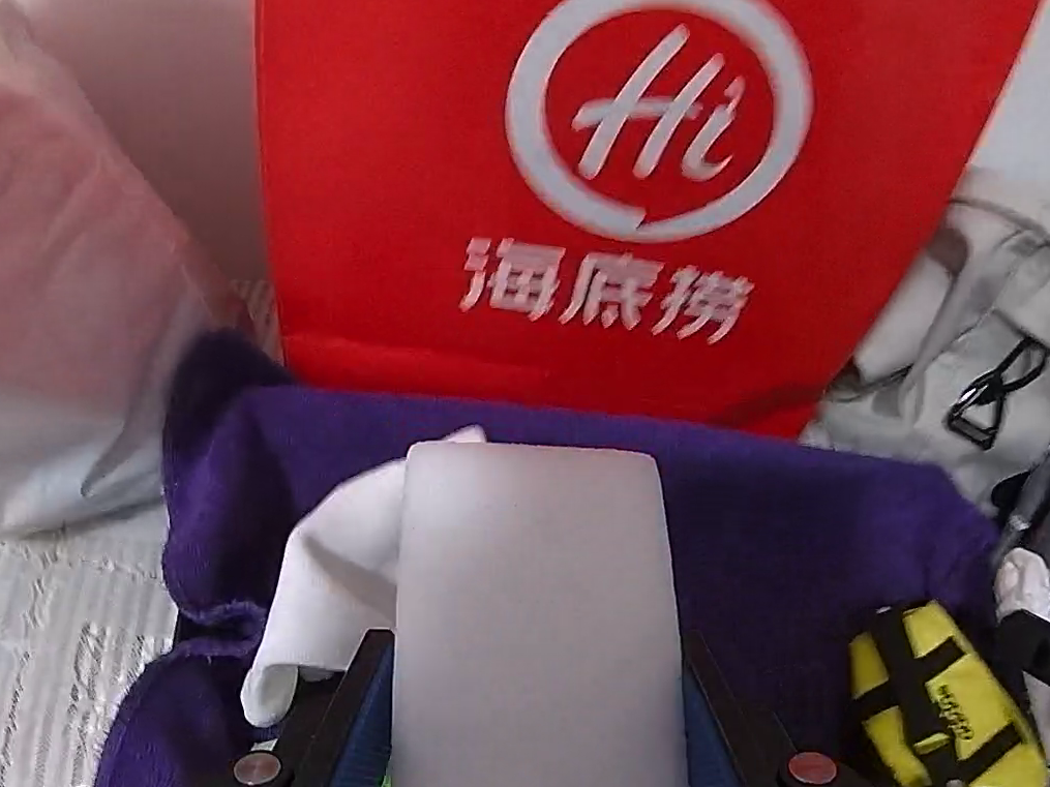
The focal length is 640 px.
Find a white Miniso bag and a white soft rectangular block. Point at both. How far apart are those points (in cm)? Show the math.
White Miniso bag: at (975, 361), depth ≈ 24.5 cm
White soft rectangular block: at (538, 712), depth ≈ 10.8 cm
Offset across the image ≈ 23.2 cm
Depth offset = 24.5 − 10.8 = 13.7 cm
Straight-line distance = √(offset across the image² + depth offset²) = √(23.2² + 13.7²) = 26.9 cm
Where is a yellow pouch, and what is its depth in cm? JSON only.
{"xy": [968, 730], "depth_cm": 19.4}
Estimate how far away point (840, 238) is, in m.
0.183
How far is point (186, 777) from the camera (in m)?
0.139
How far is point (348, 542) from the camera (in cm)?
15.5
